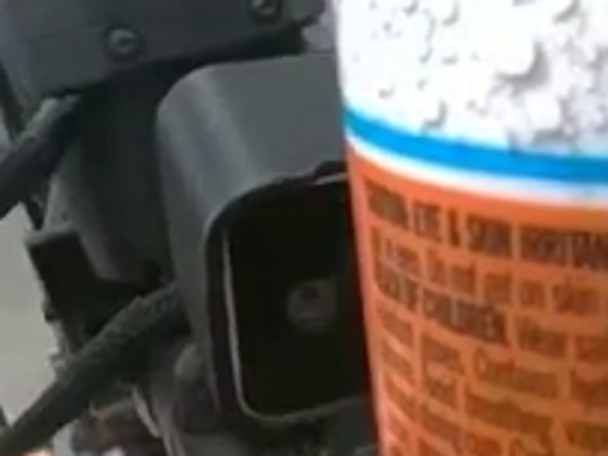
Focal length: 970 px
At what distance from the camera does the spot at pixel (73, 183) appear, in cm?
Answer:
20.3 centimeters
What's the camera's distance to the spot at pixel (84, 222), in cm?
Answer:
20.6 centimeters
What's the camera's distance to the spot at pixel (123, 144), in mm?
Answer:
196 millimeters
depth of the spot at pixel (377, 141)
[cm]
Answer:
6.3 centimeters
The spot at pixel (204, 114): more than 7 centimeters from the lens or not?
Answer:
yes
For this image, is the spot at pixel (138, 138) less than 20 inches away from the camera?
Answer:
yes
